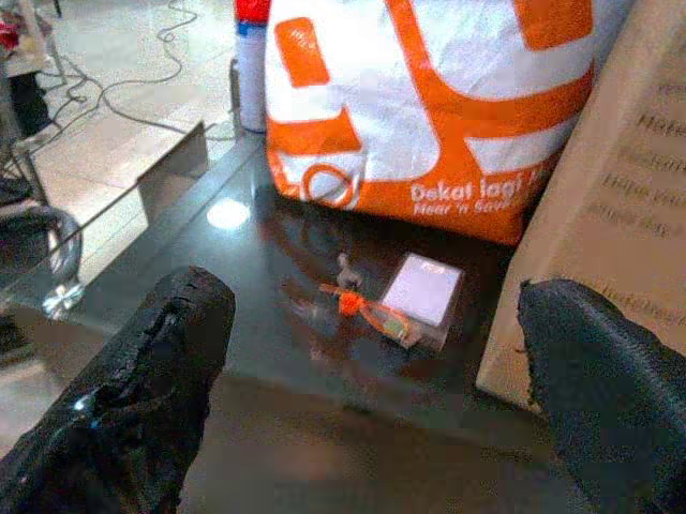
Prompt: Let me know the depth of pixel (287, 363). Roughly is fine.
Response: About 33 centimetres.

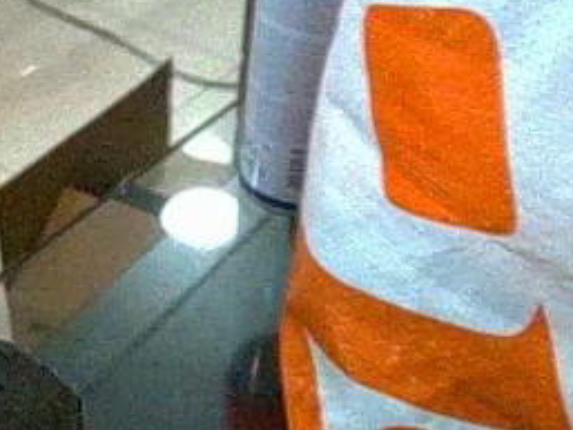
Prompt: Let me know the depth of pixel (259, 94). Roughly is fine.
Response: About 49 centimetres.

